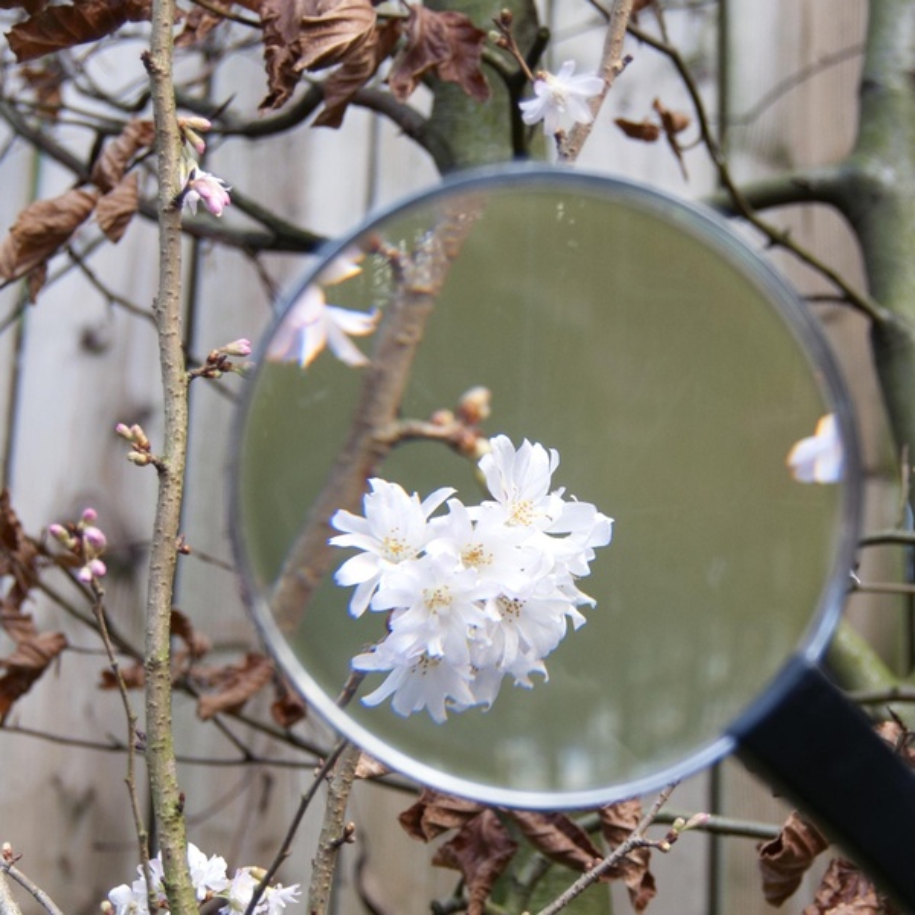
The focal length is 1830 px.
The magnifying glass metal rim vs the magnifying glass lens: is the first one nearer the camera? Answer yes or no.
yes
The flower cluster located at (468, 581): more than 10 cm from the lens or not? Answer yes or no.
yes
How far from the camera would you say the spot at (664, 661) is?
31.0 cm
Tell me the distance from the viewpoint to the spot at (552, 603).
29.9 cm
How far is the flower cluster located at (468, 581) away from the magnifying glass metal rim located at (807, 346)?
6.5 cm
